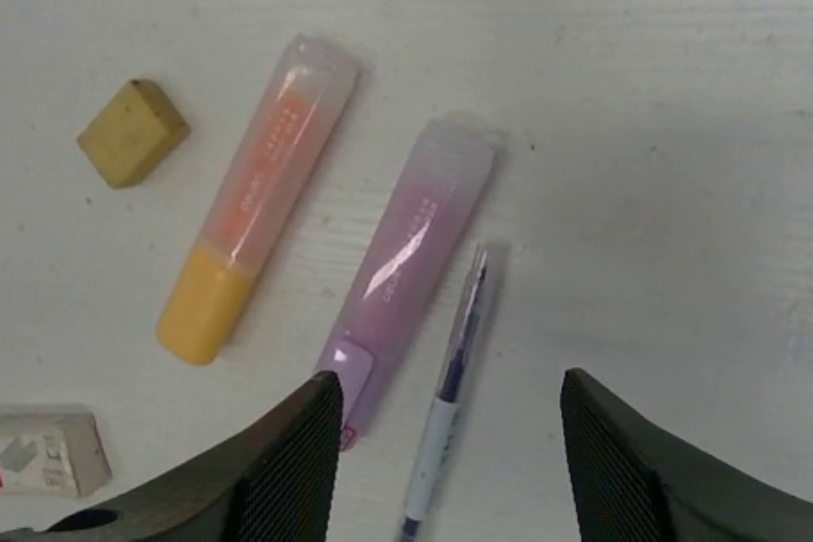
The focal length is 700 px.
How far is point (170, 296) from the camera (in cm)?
23.8
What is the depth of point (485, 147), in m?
0.21
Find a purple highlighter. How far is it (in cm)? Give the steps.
Pixel: (446, 173)
Edge pixels: (360, 268), (428, 300)
Size in the image = √((428 - 360)² + (300 - 268)²) = 75 px
Actual size ≈ 2.3 cm
Distance from the camera = focal length × actual size / size in the image = 700 × 2.3 / 75 = 21.5 cm
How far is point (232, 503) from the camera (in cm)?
8.1
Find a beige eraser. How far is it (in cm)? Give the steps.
Pixel: (141, 127)
Edge pixels: (105, 107), (159, 161)
Size in the image = √((159 - 105)² + (161 - 107)²) = 76 px
Actual size ≈ 2.4 cm
Distance from the camera = focal length × actual size / size in the image = 700 × 2.4 / 76 = 22.1 cm
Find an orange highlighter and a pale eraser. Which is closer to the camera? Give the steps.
Orange highlighter: at (303, 102), depth ≈ 21.1 cm
Pale eraser: at (29, 450), depth ≈ 28.0 cm
Comparison: 21.1 < 28.0
Closer: orange highlighter
